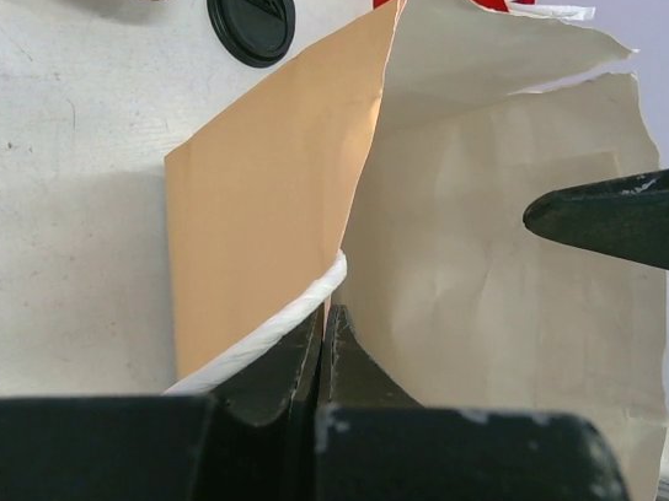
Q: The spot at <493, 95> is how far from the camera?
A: 20.8 cm
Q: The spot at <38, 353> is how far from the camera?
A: 31.4 cm
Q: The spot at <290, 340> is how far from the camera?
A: 10.7 cm
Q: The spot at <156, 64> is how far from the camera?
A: 37.4 cm
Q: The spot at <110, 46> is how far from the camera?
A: 34.9 cm
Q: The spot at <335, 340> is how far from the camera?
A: 10.7 cm
